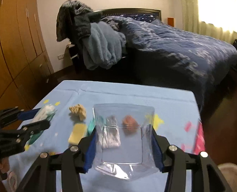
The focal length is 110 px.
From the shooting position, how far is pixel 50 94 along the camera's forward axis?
423 mm

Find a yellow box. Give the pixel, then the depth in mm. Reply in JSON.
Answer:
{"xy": [77, 135], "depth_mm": 219}

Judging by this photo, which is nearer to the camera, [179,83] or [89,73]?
[179,83]

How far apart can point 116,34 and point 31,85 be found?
82.5cm

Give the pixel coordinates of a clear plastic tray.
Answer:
(123, 151)

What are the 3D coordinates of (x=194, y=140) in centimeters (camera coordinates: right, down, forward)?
(16.4, 9.5, 18.0)

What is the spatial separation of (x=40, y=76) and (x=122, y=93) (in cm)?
115.5

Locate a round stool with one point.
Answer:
(232,178)

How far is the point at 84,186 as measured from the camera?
0.141 metres

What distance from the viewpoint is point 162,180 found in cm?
13.6

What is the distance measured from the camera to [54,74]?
6.090ft

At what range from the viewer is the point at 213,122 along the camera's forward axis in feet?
2.182

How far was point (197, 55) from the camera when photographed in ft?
1.387

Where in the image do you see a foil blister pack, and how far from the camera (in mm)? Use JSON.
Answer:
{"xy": [111, 137], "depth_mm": 90}

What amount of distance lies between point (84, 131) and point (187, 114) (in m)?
0.256

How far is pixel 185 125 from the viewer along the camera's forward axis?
217 mm

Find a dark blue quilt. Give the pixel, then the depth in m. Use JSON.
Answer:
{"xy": [177, 43], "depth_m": 0.584}

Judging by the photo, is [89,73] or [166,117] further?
[89,73]

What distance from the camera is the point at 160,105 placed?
0.282 m

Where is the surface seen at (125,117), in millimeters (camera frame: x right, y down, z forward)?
(6, 19, 99)

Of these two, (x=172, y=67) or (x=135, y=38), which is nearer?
(x=172, y=67)

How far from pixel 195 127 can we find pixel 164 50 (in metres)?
0.490

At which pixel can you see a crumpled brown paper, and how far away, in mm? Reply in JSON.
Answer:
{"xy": [78, 112], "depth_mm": 265}
